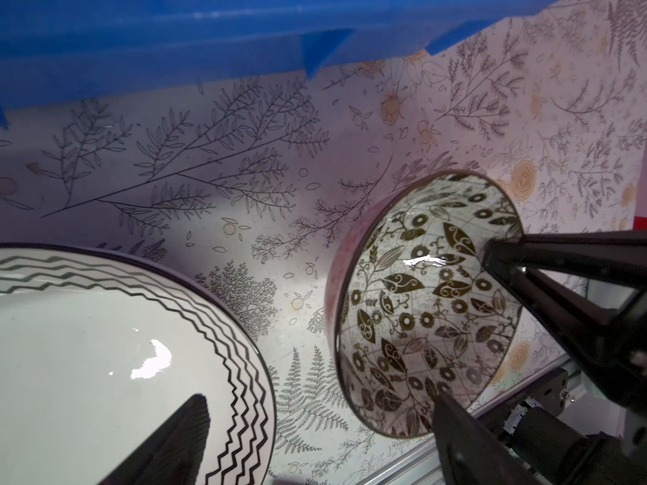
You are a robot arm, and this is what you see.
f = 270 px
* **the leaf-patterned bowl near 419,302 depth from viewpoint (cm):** 17.6
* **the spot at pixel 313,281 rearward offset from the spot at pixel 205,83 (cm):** 4.7
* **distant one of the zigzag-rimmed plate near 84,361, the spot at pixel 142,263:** zigzag-rimmed plate near 84,361
